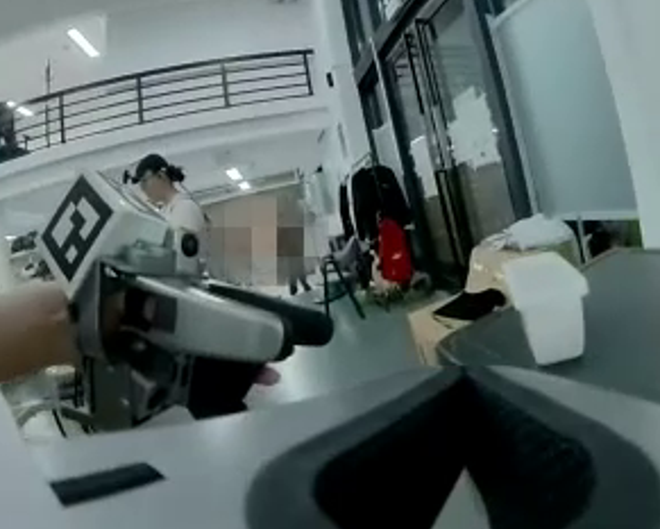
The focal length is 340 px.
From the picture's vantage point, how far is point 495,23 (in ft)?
4.940

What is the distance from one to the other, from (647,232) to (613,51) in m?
0.615

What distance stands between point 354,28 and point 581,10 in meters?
3.614

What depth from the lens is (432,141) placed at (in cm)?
256.7

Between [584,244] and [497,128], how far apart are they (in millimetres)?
877

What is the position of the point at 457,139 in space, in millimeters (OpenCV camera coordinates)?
(896, -917, 2274)

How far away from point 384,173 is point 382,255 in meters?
0.803

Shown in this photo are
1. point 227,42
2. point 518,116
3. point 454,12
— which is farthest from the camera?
point 227,42

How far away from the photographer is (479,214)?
231.5cm

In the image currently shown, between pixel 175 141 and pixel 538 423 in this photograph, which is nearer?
pixel 538 423

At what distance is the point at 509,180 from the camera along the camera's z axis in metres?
1.775

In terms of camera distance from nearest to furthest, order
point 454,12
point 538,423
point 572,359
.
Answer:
point 538,423
point 572,359
point 454,12

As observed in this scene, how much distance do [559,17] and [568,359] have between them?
5.432 feet

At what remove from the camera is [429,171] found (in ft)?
9.381

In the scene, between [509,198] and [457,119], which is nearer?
[509,198]

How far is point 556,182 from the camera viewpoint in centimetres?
146.9

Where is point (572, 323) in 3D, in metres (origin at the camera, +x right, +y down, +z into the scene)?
(0.240, 0.072, 0.293)

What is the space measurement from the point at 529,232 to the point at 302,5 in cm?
553.0

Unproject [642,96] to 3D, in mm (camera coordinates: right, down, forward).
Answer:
(880, -477, 622)

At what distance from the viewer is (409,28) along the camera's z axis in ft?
7.856

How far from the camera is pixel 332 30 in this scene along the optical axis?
3.978m

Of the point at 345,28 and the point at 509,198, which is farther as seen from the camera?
the point at 345,28

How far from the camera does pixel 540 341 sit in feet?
1.046
